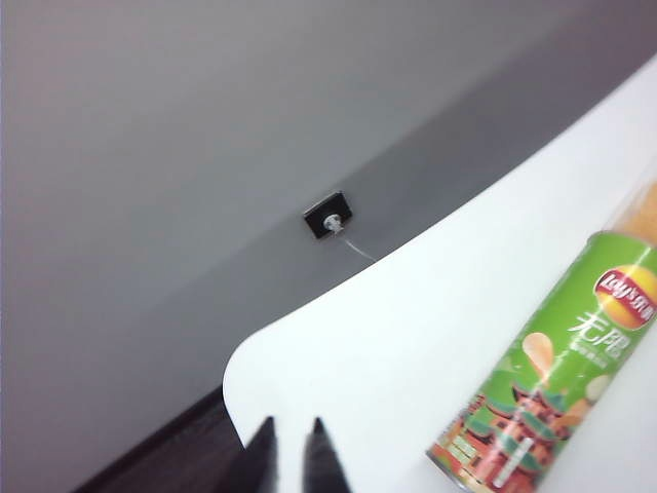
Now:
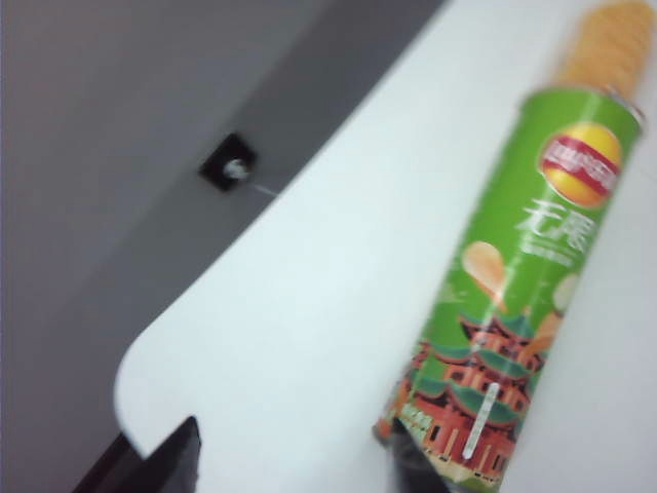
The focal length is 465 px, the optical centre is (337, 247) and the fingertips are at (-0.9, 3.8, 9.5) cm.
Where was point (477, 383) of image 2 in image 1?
[516, 434]
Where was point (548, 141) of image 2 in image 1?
[606, 273]
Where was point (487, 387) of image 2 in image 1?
[522, 440]
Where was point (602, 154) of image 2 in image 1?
[645, 293]
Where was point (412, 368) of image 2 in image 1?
[467, 412]
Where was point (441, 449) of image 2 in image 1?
[479, 475]
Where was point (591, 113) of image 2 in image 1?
[643, 261]
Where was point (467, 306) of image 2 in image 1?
[519, 377]
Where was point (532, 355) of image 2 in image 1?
[561, 426]
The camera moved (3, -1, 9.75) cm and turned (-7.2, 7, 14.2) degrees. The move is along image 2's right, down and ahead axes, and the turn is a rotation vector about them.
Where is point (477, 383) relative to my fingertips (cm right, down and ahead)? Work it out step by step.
Same point in image 1: (516, 434)
Lens distortion: small
Corrected for the turn = (516, 434) rotated by (7.2, -7, -14.2) degrees = (479, 325)
Disparity in y = 325 − 383 = -58 px
Pixels from centre = 325 − 247 = 78 px
Depth = (focal length × move down − pixels from centre × move ahead) ÷ disparity = (465 × (-1) − 78 × 9.75) ÷ (-58) = (-465 − 760.5) ÷ (-58) = -1225.5 ÷ (-58) = 21.1 cm
Right of the camera = (x − centre x) × depth ÷ focal length = (477 − 337) × 21.1 ÷ 465 = 6.4 cm
Down from the camera = (y − centre y) × depth ÷ focal length = (383 − 247) × 21.1 ÷ 465 = 6.2 cm
Offset = (right, down, depth) − fingertips = (6.4, 6.2, 21.1) − (-0.9, 3.8, 9.5) = (7.3, 2.4, 11.6) cm
Between the fingers? no
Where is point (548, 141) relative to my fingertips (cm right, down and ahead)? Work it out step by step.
Same point in image 1: (606, 273)
Lens distortion: small
Corrected for the turn = (606, 273) rotated by (7.2, -7, -14.2) degrees = (529, 158)
Disparity in x = 529 − 548 = -19 px
Pixels from centre = 529 − 337 = 192 px
Depth = (focal length × move right − pixels from centre × move ahead) ÷ disparity = (465 × 3 − 192 × 9.75) ÷ (-19) = (1395 − 1872) ÷ (-19) = -477 ÷ (-19) = 25.1 cm
Right of the camera = (x − centre x) × depth ÷ focal length = (548 − 337) × 25.1 ÷ 465 = 11.4 cm
Down from the camera = (y − centre y) × depth ÷ focal length = (141 − 247) × 25.1 ÷ 465 = -5.7 cm
Offset = (right, down, depth) − fingertips = (11.4, -5.7, 25.1) − (-0.9, 3.8, 9.5) = (12.3, -9.5, 15.6) cm
Between the fingers? no
